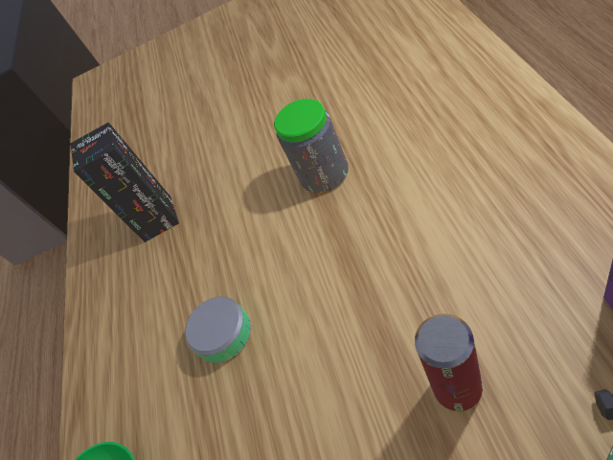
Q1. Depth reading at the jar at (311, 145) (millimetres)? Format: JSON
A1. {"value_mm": 727}

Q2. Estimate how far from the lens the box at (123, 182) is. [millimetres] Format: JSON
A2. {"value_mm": 780}

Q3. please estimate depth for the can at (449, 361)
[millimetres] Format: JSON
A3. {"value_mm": 462}

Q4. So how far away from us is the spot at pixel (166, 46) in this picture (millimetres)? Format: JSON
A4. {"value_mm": 1246}

